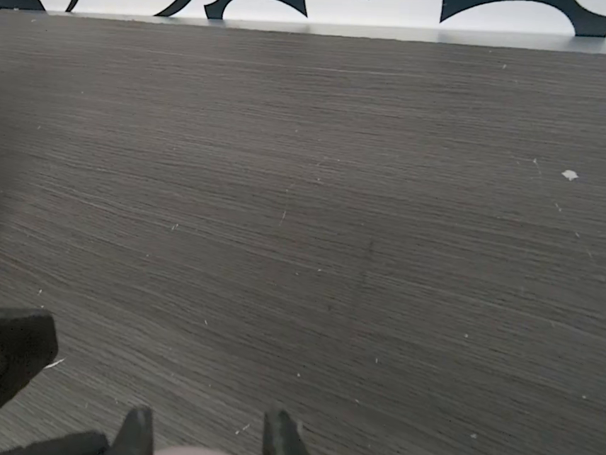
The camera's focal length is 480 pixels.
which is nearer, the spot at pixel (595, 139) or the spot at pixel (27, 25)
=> the spot at pixel (595, 139)
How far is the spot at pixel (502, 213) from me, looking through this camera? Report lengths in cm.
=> approx. 32.4cm
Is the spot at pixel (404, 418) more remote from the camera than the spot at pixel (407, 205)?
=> no
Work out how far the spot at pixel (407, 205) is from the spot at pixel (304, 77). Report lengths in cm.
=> approx. 14.7cm
